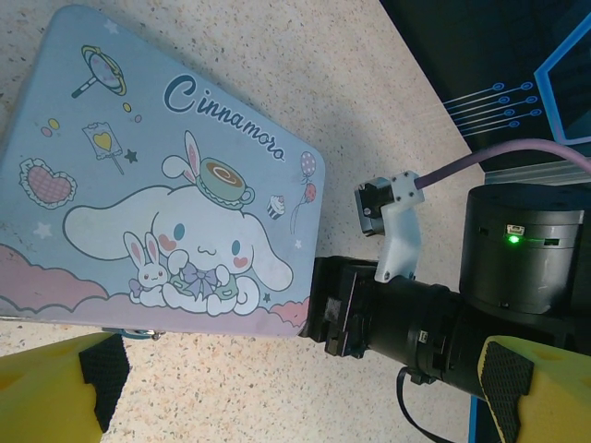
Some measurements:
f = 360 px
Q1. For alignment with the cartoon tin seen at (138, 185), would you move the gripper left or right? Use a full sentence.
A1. With the gripper as reference, the cartoon tin seen at (138, 185) sits to the left.

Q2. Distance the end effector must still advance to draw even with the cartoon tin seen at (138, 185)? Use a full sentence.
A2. The gripper's remaining advance to be level with the cartoon tin seen at (138, 185) is 0.081 meters.

